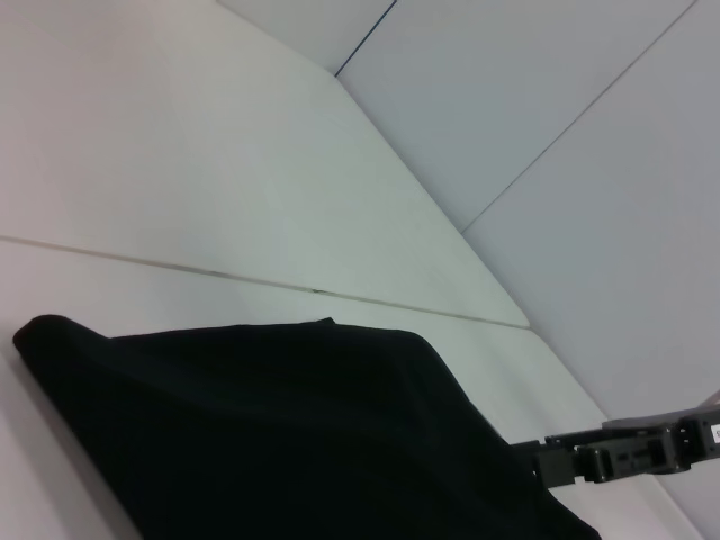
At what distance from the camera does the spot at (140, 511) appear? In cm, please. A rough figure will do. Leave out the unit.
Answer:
29
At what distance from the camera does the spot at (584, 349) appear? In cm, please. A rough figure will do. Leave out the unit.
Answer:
90
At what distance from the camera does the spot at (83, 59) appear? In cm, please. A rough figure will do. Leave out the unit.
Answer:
56
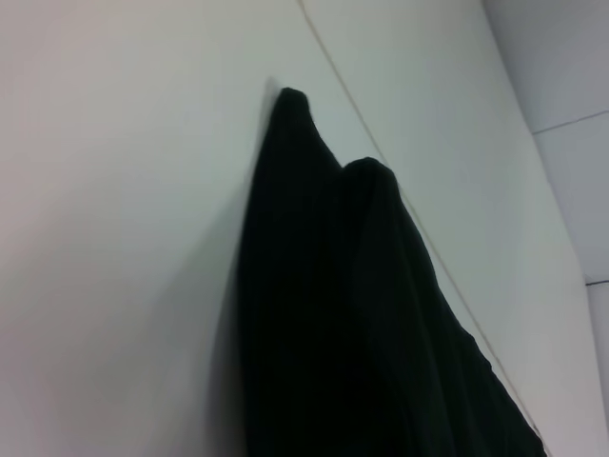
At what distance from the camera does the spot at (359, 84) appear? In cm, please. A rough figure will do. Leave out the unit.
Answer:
35
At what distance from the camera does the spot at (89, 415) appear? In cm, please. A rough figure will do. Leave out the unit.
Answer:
14
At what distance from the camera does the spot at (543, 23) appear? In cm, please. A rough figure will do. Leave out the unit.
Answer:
83
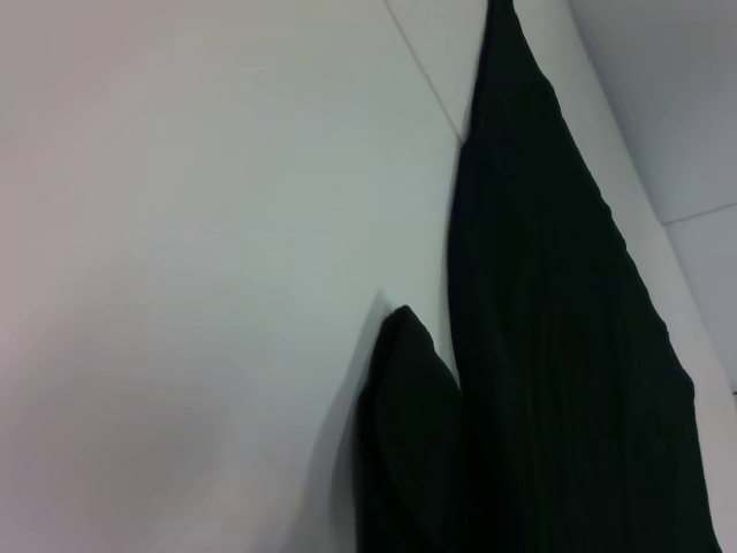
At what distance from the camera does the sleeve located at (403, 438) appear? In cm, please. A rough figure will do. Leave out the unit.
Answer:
25
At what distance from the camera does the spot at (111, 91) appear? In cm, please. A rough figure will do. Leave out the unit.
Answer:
18
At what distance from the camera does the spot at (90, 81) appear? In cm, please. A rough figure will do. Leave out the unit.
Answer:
17
